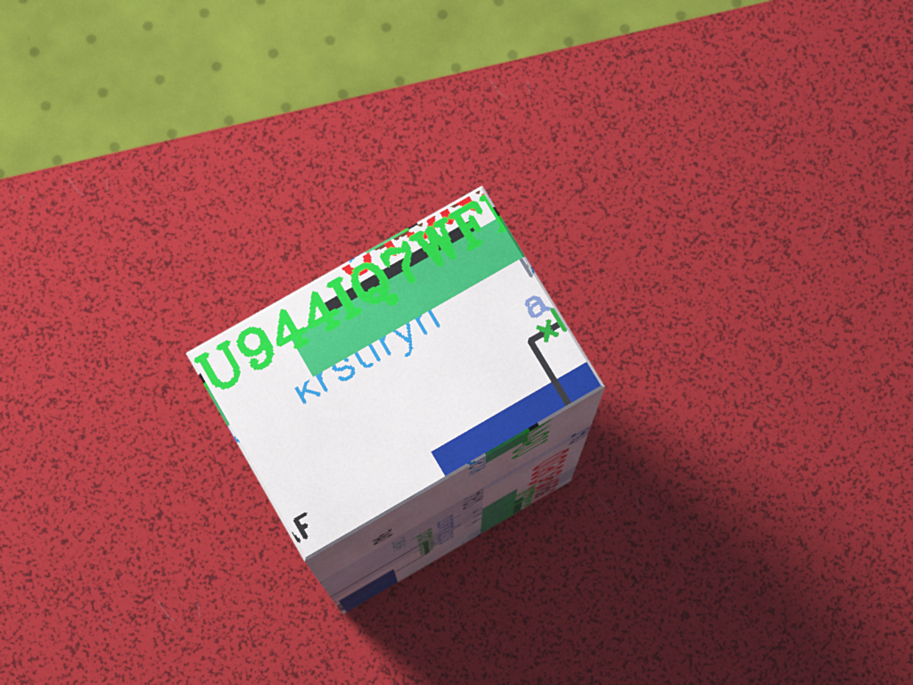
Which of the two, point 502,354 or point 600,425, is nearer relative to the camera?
point 502,354

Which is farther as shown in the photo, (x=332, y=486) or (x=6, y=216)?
(x=6, y=216)

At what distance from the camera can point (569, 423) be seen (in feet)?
1.915

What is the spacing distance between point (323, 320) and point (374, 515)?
0.055m

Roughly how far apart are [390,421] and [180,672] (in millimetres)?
205

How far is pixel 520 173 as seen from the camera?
29.70 inches

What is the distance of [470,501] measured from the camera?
2.050ft

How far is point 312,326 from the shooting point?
0.559 m

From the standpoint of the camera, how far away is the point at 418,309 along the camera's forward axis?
1.836 feet

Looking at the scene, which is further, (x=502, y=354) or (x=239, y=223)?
(x=239, y=223)

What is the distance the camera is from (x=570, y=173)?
75.4 cm

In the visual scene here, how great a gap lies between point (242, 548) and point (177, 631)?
0.118ft

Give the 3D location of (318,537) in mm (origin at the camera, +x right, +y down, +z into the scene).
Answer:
(-36, 51, 547)

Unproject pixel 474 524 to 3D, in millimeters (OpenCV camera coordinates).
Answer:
(6, 60, 688)

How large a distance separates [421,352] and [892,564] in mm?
245

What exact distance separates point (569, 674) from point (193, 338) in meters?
0.178

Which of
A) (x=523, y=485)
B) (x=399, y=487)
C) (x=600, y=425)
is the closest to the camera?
(x=399, y=487)

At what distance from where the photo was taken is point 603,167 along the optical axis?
75.5 centimetres

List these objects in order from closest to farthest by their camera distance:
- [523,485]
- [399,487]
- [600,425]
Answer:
[399,487] < [523,485] < [600,425]

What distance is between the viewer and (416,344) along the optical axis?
557 mm

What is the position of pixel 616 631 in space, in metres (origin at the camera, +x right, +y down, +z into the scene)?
(0.056, 0.100, 0.720)

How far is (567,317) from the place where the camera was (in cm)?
74.3
